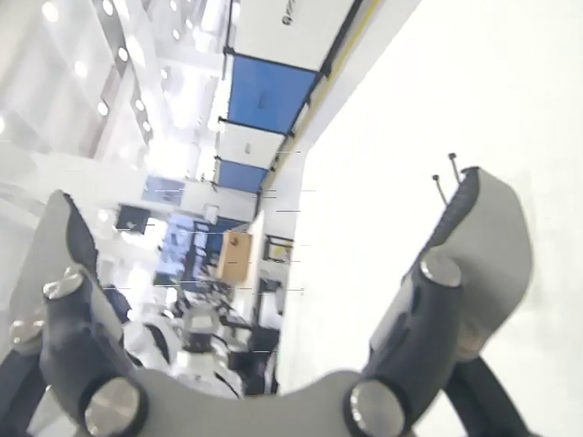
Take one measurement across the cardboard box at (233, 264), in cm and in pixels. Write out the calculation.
Actual size: about 32.2 cm
Edges: (229, 283), (240, 232)
Size in the image = sqrt((240 - 229)^2 + (283 - 232)^2) = 52 px
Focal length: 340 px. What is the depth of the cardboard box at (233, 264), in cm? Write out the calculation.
Distance = focal length * actual size / size in the image = 340 * 32.2 / 52 = 210.5 cm
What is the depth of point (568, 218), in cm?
21.6
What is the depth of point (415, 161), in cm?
41.6
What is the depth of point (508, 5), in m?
0.306
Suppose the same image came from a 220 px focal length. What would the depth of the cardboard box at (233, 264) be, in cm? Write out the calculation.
Distance = focal length * actual size / size in the image = 220 * 32.2 / 52 = 136.2 cm
